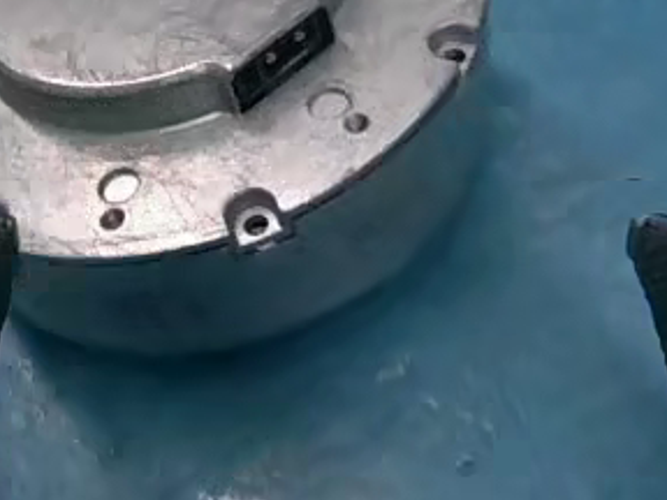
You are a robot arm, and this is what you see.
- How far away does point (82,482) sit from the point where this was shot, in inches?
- 5.5 in.
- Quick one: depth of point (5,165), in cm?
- 12.1 cm.
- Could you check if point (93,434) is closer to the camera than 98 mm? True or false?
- False.
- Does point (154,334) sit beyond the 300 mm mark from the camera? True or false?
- False.
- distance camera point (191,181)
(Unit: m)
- 0.116 m.
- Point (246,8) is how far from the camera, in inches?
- 4.7 in.
